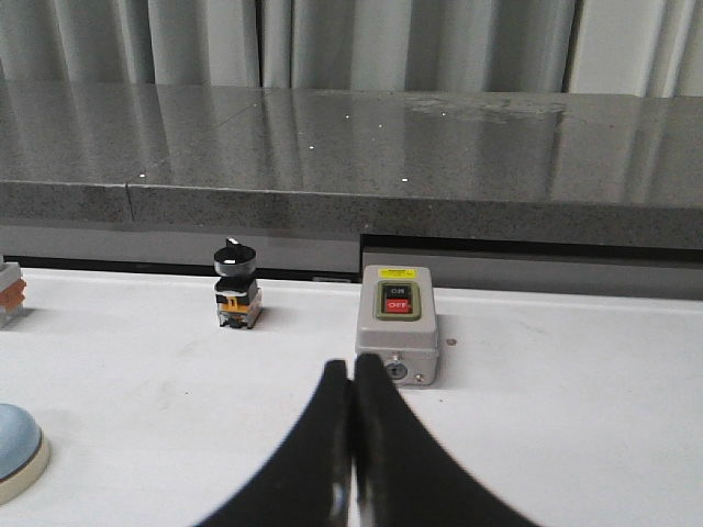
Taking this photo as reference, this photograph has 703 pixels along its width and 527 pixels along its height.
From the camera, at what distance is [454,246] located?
51.8 cm

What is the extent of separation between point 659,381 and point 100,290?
0.488m

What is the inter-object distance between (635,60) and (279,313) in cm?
87.1

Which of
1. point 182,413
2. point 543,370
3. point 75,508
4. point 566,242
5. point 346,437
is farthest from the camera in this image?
point 566,242

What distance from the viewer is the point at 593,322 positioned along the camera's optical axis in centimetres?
47.7

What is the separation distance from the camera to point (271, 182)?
52.5 cm

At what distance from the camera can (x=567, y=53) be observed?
1035mm

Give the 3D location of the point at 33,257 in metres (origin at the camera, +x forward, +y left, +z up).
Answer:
(0.573, 0.330, -0.007)

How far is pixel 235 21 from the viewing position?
103.4 cm

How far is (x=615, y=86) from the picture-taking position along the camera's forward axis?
1.017 meters

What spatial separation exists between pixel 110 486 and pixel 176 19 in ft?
3.210

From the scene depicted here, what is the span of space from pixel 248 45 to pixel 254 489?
1092 millimetres

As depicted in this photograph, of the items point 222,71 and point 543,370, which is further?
point 222,71

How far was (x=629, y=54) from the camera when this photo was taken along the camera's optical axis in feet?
3.246

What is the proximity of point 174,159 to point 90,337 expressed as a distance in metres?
0.224

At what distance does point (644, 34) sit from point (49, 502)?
3.597 ft

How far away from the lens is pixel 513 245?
50.8cm

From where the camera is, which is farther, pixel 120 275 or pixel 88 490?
pixel 120 275

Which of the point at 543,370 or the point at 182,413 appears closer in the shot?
the point at 182,413

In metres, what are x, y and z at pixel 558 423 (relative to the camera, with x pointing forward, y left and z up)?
(0.364, -0.141, -0.115)

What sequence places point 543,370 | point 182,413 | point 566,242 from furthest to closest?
point 566,242
point 543,370
point 182,413

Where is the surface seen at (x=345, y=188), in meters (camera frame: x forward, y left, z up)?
(0.509, 0.002, 0.059)

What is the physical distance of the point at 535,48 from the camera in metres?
1.041
